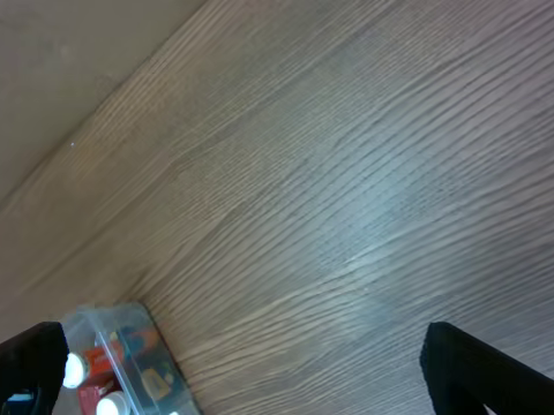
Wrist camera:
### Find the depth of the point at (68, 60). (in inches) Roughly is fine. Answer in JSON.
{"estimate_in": 18}

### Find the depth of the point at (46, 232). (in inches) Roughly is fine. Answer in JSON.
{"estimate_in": 23}

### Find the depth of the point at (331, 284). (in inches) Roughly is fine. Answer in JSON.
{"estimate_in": 16}

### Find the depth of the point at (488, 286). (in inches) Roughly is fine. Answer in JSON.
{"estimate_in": 14}

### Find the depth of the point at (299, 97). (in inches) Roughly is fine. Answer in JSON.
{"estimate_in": 17}

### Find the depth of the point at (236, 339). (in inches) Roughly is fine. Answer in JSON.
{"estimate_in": 18}

